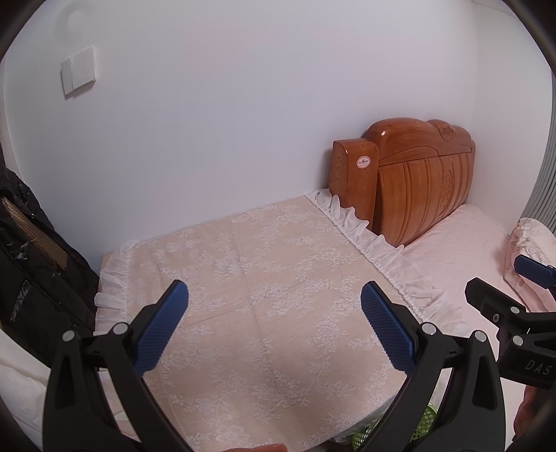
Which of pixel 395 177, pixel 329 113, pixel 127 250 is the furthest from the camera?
pixel 395 177

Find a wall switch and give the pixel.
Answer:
(78, 75)

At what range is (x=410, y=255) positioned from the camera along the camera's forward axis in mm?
855

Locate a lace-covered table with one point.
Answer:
[264,278]

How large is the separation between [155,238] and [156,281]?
0.159m

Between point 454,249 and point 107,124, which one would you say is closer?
point 107,124

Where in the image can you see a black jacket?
(31, 264)

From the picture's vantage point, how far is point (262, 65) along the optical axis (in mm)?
412

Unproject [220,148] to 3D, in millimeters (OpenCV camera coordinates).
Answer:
(-134, -195, 498)

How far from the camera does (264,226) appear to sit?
57.8cm

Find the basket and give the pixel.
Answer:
(361,435)

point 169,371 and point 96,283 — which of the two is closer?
point 169,371

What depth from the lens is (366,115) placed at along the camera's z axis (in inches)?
23.81

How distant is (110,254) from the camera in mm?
489

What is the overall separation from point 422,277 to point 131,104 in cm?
76.2

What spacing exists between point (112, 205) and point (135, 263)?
0.547 feet

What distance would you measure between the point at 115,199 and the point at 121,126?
0.189 meters

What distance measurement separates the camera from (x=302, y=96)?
0.497 meters

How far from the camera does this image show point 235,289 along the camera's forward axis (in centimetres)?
42.5

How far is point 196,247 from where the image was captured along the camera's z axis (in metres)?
0.517

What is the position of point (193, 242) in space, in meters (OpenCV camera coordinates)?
(-0.210, 0.042, 0.531)
